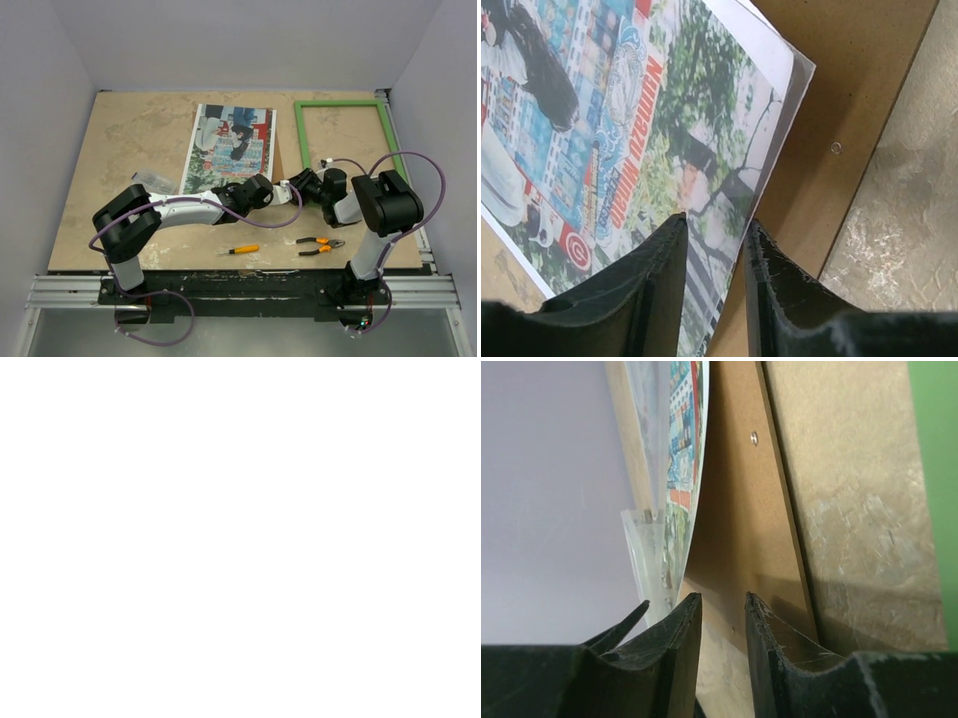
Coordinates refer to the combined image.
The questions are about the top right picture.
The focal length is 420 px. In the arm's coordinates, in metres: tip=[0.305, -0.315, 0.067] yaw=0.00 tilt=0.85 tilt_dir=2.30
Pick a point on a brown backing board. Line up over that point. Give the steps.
Brown backing board: pixel (872, 28)
Going straight down, the gripper lands at: (778, 193)
Gap right in the picture ≈ 0.036 m
Gap up in the picture ≈ 0.068 m
Picture right, in the arm's axes = (cos(yaw), sin(yaw)) = (cos(0.00), sin(0.00)) = (1.000, 0.000)
Picture up, in the arm's axes = (-sin(yaw), cos(yaw)) = (0.000, 1.000)
Move = gap right × picture right + gap up × picture up = 0.036 × (1.000, 0.000) + 0.068 × (0.000, 1.000) = (0.036, 0.068) m
Target = tip + move = (0.305, -0.315) + (0.036, 0.068) = (0.341, -0.247) m
Distance to move = √(0.036² + 0.068²) = 0.077 m
Lined up before the move (within 0.02 m)? 0.077 ≥ 0.02, so no
